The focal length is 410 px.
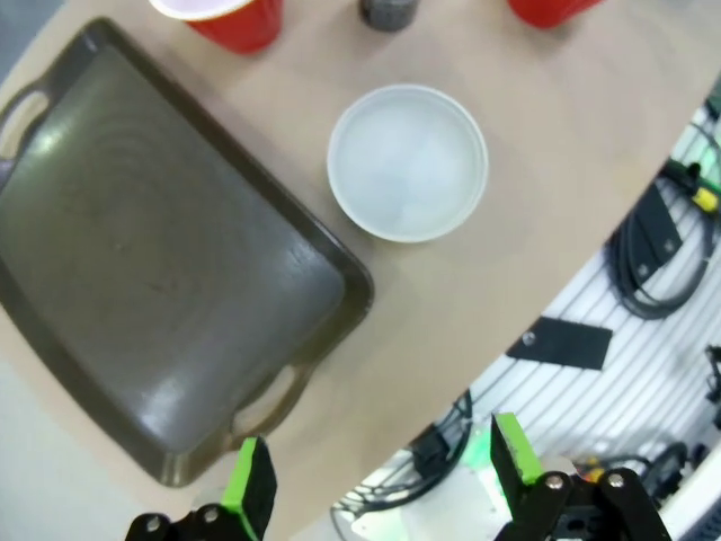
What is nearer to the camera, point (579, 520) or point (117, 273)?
point (579, 520)

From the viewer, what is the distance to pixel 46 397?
13.03 inches

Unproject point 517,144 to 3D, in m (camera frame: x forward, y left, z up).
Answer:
(0.314, -0.126, 0.124)

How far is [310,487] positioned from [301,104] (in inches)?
13.74

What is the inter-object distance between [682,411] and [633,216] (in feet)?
1.201

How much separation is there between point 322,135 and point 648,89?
327 millimetres

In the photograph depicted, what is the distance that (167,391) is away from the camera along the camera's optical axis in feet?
1.092

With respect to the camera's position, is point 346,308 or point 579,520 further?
point 346,308

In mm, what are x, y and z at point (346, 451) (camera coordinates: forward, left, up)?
(360, 21, -149)

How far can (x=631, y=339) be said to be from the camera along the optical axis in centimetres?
49.9

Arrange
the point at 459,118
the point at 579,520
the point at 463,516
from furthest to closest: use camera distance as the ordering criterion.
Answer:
1. the point at 463,516
2. the point at 459,118
3. the point at 579,520

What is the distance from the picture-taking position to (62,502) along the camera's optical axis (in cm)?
36.3

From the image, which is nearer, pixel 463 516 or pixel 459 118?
pixel 459 118

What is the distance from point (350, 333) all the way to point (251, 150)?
0.551 ft

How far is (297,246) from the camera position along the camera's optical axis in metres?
0.317

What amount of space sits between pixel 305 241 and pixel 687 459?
2.477 feet

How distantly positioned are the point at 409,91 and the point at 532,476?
282mm

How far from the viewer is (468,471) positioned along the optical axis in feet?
1.551

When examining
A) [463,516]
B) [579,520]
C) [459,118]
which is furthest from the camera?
[463,516]

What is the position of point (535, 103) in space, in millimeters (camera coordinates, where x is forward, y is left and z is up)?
(306, -144, 163)

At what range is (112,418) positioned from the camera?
325 millimetres

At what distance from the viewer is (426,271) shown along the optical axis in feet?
1.085

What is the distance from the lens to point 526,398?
0.499 m
